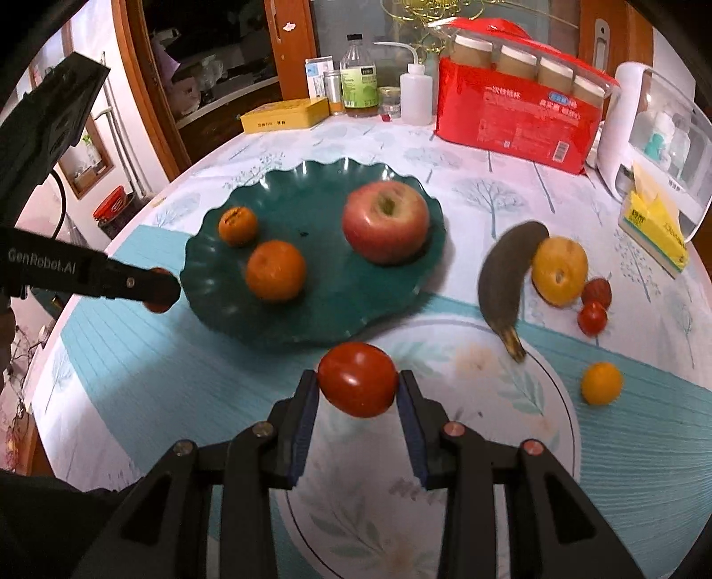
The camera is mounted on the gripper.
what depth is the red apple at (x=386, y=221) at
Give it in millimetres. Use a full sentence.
The distance from the camera to the red apple at (x=386, y=221) is 177 mm.
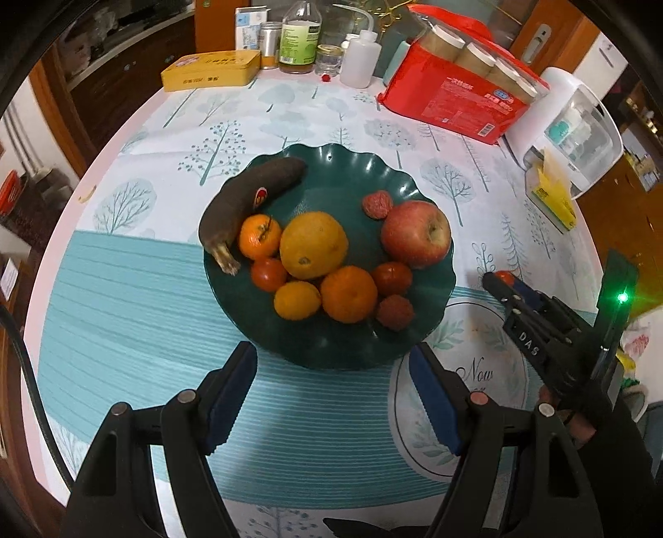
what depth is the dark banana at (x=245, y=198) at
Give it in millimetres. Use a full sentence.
The distance from the camera to the dark banana at (x=245, y=198) is 201 mm.
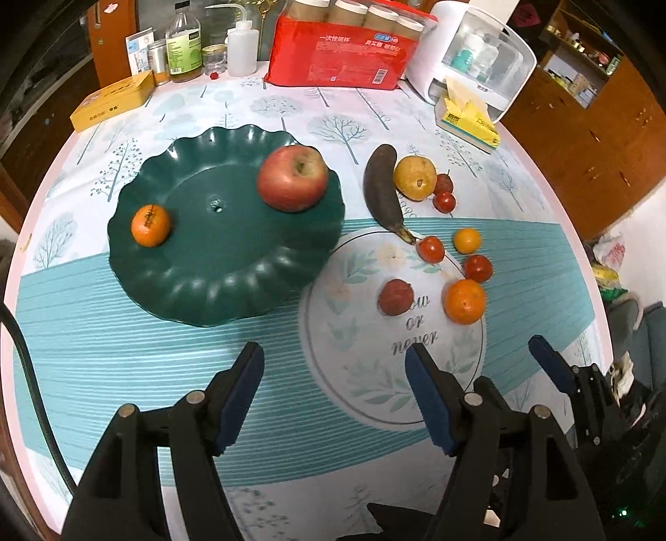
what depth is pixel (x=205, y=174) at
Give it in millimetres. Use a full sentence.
The distance from the camera to pixel (x=205, y=174) is 246 mm.
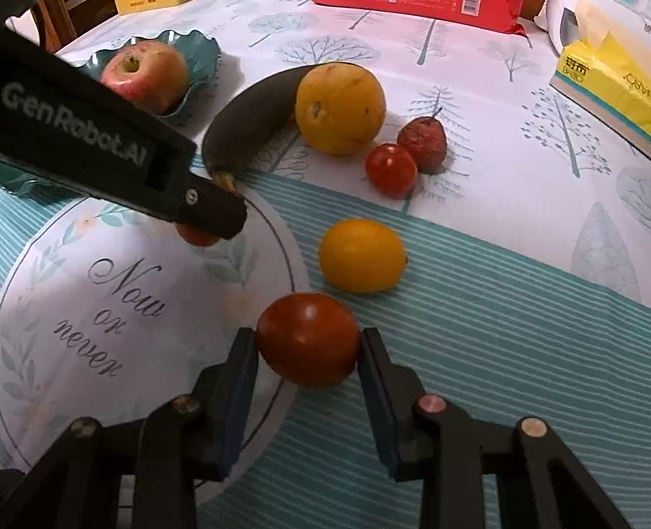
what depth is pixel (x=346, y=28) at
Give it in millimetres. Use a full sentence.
The distance from the camera to pixel (x=346, y=28) is 320 mm.
